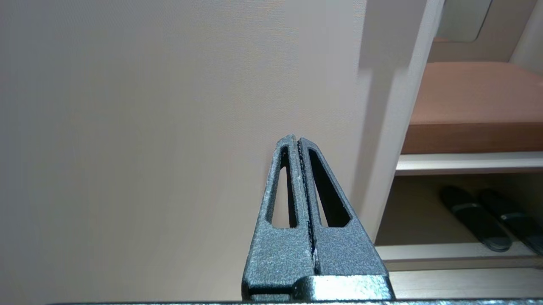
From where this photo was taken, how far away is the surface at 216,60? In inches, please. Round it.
15 in.
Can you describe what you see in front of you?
My gripper fingers point toward a large, plain pale panel, and to the right is a seat with a brownish cushion above a compartment holding a pair of dark slipper-like items.
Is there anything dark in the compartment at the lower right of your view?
Yes, there is.
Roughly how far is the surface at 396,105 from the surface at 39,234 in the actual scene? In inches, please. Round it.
28 in.
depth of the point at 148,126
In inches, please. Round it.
17 in.
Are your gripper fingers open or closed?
Closed
